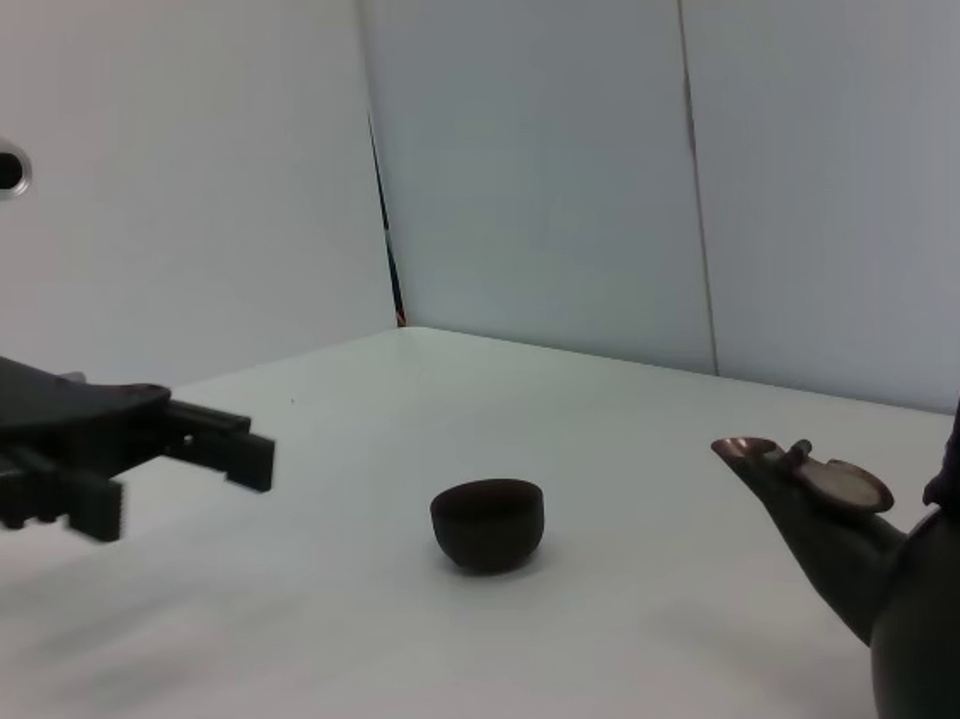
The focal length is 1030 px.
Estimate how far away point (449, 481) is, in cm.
57.9
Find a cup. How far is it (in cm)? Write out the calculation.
Position in the image: (488, 523)
Opposite edges: (435, 531), (542, 523)
Apparent size = sqrt((542 - 435)**2 + (531 - 523)**2) = 107 px
Actual size ~ 4.8 cm
Depth = focal length * actual size / apparent size = 1030 * 4.8 / 107 = 46.2 cm
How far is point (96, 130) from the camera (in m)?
0.816
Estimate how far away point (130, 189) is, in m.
0.838
